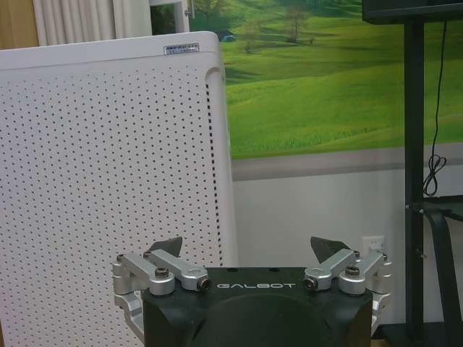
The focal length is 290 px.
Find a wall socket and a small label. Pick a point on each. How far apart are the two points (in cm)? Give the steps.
Wall socket: at (372, 242), depth ~ 109.8 cm
Small label: at (189, 47), depth ~ 55.9 cm
Offset across the image ~ 80.6 cm
Depth offset = 109.8 - 55.9 = 53.9 cm
Total distance = sqrt(offset across the image**2 + depth offset**2) = sqrt(80.6**2 + 53.9**2) = 97.0 cm
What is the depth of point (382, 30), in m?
1.01
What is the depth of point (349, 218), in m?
1.10
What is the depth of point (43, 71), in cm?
57.4
